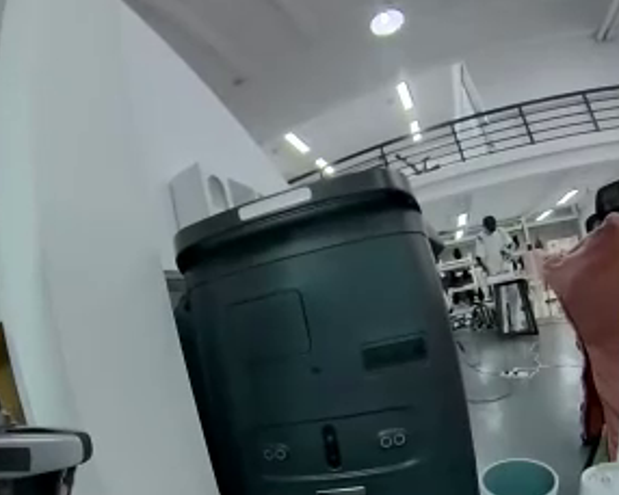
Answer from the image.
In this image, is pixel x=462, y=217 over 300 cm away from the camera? Yep
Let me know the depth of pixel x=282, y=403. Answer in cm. 56.8 cm
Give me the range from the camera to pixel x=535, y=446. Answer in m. 1.492 m
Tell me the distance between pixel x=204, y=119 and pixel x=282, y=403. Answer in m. 2.782 m
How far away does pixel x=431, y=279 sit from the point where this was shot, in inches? 24.4 in
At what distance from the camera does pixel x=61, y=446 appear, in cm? 16.5 cm
